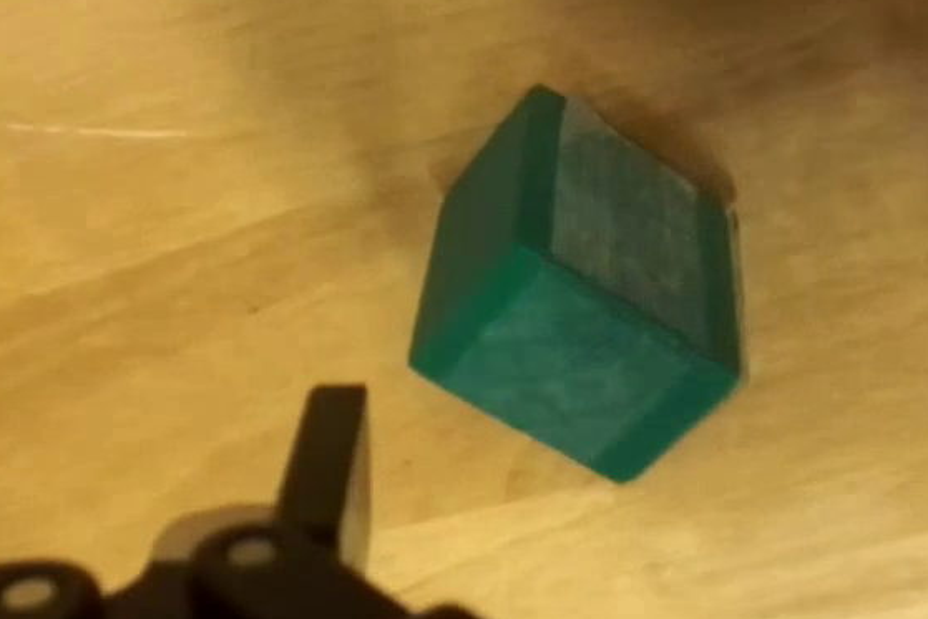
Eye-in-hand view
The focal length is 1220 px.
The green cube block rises 0.04 m from the work surface.
